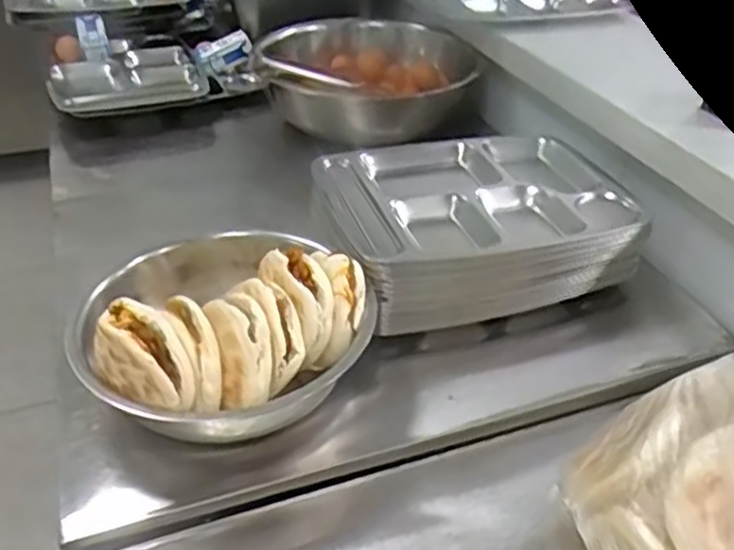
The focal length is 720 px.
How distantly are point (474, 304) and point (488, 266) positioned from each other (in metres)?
0.047

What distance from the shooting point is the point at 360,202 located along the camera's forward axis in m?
0.788

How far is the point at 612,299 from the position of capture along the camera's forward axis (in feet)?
2.740

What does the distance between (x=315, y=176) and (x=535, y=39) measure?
43.0 cm

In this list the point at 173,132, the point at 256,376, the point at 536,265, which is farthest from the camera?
the point at 173,132

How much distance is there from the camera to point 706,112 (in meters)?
0.856

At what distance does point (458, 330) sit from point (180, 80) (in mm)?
726

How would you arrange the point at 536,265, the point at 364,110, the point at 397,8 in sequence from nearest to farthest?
the point at 536,265 → the point at 364,110 → the point at 397,8

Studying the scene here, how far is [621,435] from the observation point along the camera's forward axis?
0.564 m

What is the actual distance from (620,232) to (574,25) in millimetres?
466

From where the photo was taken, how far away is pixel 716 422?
1.666 ft

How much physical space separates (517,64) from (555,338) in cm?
42.9

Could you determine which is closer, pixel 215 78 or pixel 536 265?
pixel 536 265

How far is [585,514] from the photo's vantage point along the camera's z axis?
1.766ft

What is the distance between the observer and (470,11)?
45.11 inches

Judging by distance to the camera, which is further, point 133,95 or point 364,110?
point 133,95

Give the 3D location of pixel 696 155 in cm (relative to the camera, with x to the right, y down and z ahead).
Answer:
(35.3, -12.8, 76.6)

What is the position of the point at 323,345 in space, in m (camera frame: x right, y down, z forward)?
(-0.041, 0.065, 0.664)

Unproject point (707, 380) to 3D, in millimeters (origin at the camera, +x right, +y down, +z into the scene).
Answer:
(271, 84, 570)

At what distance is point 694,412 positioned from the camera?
53.7cm

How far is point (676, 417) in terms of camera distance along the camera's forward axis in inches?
21.22

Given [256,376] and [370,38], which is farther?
[370,38]

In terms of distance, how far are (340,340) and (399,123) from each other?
51.8 centimetres
